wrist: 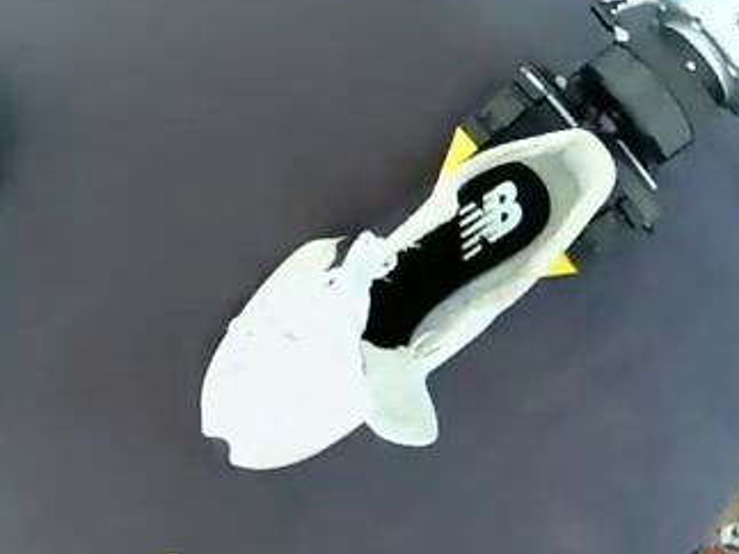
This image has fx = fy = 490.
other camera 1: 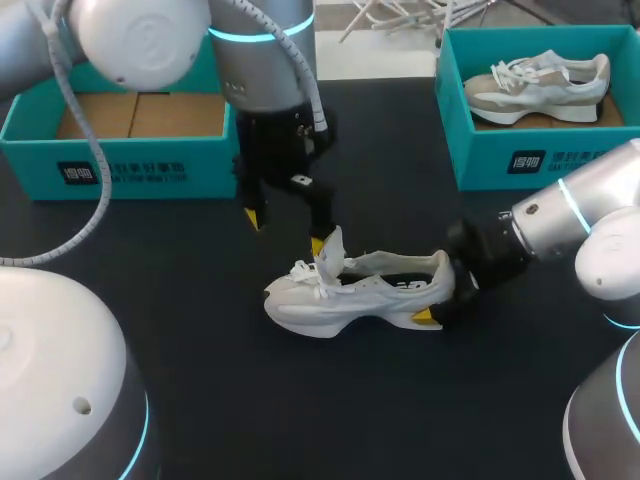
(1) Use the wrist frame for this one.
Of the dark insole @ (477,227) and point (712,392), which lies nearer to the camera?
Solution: the dark insole @ (477,227)
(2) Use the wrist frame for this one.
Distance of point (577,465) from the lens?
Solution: 34.9 centimetres
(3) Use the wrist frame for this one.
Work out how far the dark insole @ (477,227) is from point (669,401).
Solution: 25.3 centimetres
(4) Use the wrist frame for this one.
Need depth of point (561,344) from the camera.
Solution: 35.5 centimetres
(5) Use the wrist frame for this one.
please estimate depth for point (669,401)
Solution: 37.2 centimetres
